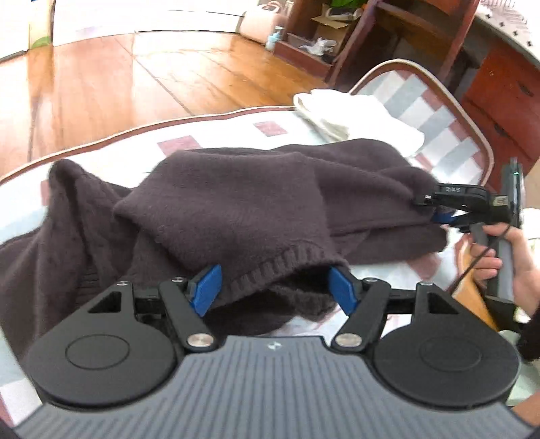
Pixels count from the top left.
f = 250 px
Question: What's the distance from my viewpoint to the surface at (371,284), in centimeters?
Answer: ~9.6 centimeters.

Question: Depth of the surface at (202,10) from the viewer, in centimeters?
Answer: ~103.8 centimeters.

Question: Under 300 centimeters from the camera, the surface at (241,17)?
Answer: Yes.

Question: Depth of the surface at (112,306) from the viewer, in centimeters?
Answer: ~7.8 centimeters.

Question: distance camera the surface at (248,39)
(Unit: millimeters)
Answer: ~1216 millimeters.

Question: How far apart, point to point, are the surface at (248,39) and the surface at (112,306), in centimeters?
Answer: ~156.3 centimeters.

